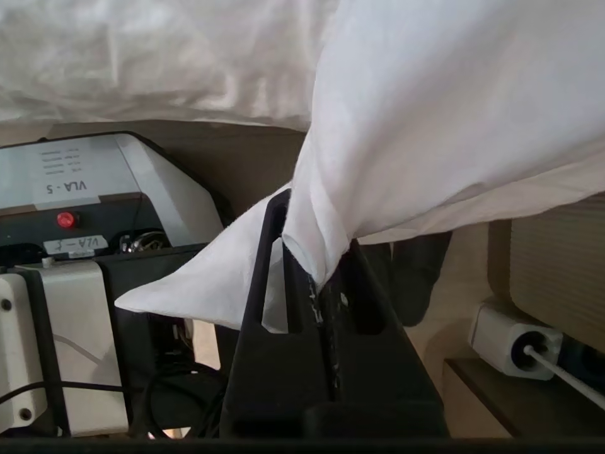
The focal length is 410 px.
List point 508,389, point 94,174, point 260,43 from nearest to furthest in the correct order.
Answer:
point 260,43 < point 94,174 < point 508,389

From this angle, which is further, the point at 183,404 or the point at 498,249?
the point at 498,249

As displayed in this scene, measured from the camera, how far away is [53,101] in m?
0.36

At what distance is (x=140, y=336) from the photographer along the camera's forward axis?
0.31 metres

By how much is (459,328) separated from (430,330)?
0.06 m

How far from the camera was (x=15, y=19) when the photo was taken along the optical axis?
0.27 meters

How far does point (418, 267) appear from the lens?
84.5 cm

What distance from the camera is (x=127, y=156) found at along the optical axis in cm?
58.0

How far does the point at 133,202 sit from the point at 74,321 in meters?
0.32

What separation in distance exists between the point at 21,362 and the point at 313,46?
329 millimetres

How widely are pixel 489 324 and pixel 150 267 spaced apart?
716mm

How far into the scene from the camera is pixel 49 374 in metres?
0.31

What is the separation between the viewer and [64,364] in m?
0.31

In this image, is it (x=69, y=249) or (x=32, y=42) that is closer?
(x=32, y=42)

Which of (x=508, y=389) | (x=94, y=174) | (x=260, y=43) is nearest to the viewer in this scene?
(x=260, y=43)

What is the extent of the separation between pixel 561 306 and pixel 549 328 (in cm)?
11.5

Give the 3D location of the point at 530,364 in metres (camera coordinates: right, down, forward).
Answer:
(0.414, 0.250, 0.759)

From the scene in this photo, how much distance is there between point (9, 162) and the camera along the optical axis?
577 millimetres

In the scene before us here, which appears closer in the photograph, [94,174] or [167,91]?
[167,91]

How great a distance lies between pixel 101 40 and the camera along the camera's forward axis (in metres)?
0.28

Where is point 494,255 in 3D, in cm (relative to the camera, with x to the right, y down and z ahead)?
(38.2, 5.6, 83.3)

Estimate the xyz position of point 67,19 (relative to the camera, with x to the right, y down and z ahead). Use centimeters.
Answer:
(-16.4, -14.4, 26.9)

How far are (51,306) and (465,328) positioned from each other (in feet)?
2.67
